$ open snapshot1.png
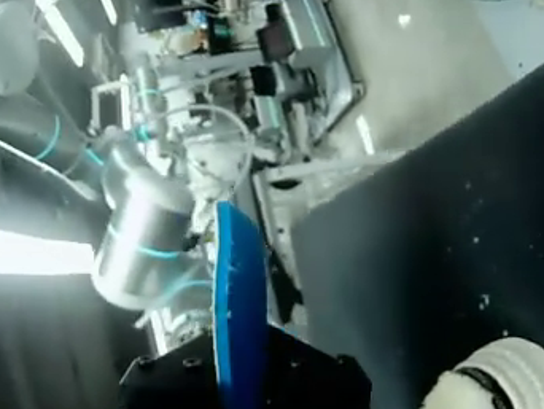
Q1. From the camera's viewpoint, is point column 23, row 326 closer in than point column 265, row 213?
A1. no

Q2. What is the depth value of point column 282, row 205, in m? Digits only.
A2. 1.41

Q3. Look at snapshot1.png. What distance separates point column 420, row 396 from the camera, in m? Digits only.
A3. 0.25

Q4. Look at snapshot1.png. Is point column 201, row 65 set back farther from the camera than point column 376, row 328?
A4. yes

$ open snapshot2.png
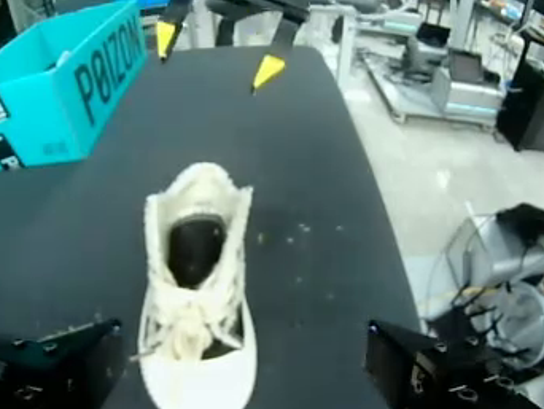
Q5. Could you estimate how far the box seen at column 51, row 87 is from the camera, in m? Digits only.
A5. 0.35

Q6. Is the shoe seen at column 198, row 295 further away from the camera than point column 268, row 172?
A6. no

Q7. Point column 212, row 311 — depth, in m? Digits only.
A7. 0.23

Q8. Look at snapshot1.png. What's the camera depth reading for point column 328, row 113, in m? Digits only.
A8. 2.01

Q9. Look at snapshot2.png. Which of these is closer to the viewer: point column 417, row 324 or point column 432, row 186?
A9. point column 417, row 324

